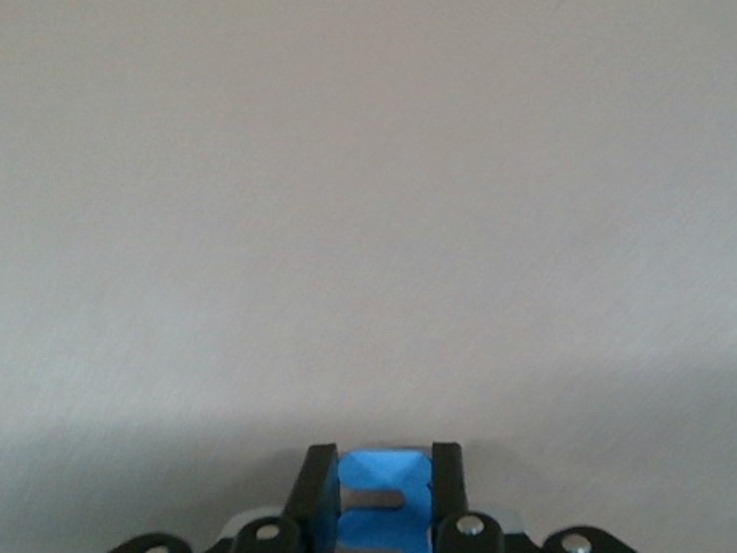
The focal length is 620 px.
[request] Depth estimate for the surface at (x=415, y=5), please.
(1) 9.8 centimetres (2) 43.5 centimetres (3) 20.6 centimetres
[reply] (3) 20.6 centimetres
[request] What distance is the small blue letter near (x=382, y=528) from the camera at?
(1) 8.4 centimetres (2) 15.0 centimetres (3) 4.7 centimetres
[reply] (2) 15.0 centimetres
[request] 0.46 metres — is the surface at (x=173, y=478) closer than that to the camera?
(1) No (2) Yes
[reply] (2) Yes
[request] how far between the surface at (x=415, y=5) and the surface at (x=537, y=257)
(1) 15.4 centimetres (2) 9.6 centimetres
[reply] (2) 9.6 centimetres
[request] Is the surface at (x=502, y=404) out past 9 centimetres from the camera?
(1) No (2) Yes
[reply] (2) Yes
